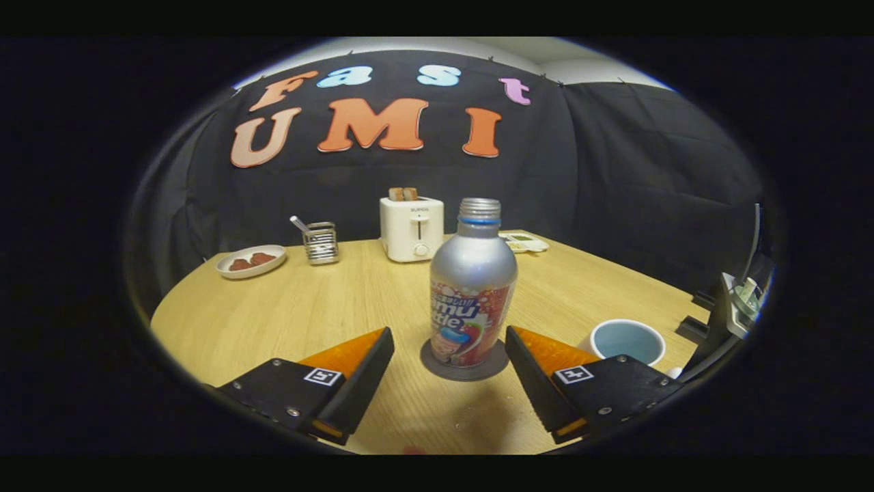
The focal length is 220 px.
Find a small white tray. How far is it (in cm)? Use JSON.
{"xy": [524, 241], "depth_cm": 55.4}
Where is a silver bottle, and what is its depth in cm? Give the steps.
Position in the image: (472, 294)
Endpoints: (430, 283), (515, 283)
Apparent size = 515 - 430 = 85 px
True size: about 5.8 cm
Distance = focal length * true size / apparent size = 220 * 5.8 / 85 = 15.0 cm
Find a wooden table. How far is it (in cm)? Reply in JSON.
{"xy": [307, 307], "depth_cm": 26.2}
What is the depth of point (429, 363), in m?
0.185
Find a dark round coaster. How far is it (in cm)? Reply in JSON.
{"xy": [463, 367], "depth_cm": 17.7}
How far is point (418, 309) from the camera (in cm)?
27.8
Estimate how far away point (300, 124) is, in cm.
43.2
